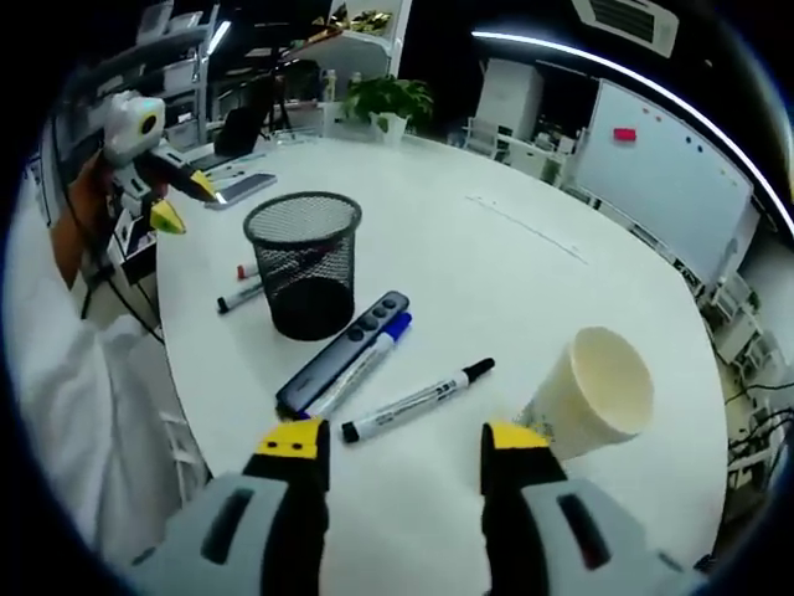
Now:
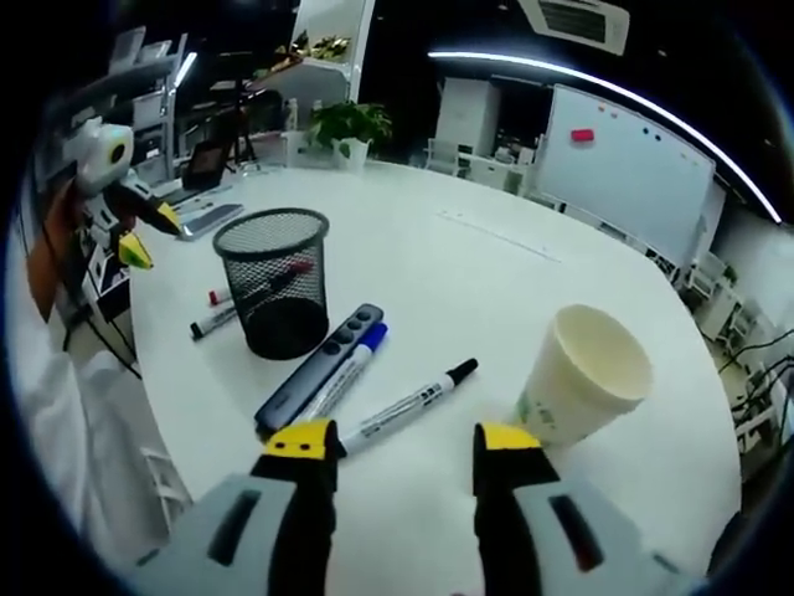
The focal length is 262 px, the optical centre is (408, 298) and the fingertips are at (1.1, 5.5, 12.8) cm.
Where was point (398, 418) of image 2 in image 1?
[412, 409]
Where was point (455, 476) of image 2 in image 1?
[460, 470]
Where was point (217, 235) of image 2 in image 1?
[248, 216]
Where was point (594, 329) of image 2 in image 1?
[607, 355]
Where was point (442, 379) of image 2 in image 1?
[458, 376]
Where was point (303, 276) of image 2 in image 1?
[332, 256]
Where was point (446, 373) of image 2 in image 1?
[462, 370]
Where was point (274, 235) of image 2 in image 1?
[306, 221]
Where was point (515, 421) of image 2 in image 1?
[523, 423]
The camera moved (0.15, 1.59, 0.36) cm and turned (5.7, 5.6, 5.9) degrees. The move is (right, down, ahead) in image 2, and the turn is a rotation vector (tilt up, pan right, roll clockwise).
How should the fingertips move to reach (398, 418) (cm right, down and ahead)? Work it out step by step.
Match in image 1: (412, 409)
Lens distortion: small
With the camera's turn undone = (412, 409) rotated by (-5.7, -5.6, -5.9) degrees = (399, 442)
Parallax in y = 442 − 418 = 24 px
Pixels from centre = 442 − 298 = 144 px
Depth = (focal length × move down − pixels from centre × move ahead) / parallax = (262 × 1.59 − 144 × 0.36) / 24 = (416.58 − 51.84) / 24 = 364.74 / 24 = 15.2 cm
Right of the camera ≈ -0.7 cm
Down from the camera ≈ 7.5 cm
Offset = (right, down, depth) − fingertips = (-0.7, 7.5, 15.2) − (1.1, 5.5, 12.8) = (-1.8, 2.0, 2.4) cm
Between the fingers? no
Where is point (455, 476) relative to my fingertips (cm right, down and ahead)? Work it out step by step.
Match in image 1: (460, 470)
Lens distortion: large, but it has little effect on this depth
With the camera's turn undone = (460, 470) rotated by (-5.7, -5.6, -5.9) degrees = (456, 501)
Parallax in y = 501 − 476 = 25 px
Pixels from centre = 501 − 298 = 203 px
Depth = (focal length × move down − pixels from centre × move ahead) / parallax = (262 × 1.59 − 203 × 0.36) / 25 = (416.58 − 73.08) / 25 = 343.5 / 25 = 13.7 cm
Right of the camera ≈ 3.0 cm
Down from the camera ≈ 11.3 cm
Offset = (right, down, depth) − fingertips = (3.0, 11.3, 13.7) − (1.1, 5.5, 12.8) = (1.9, 5.8, 0.9) cm
Between the fingers? no
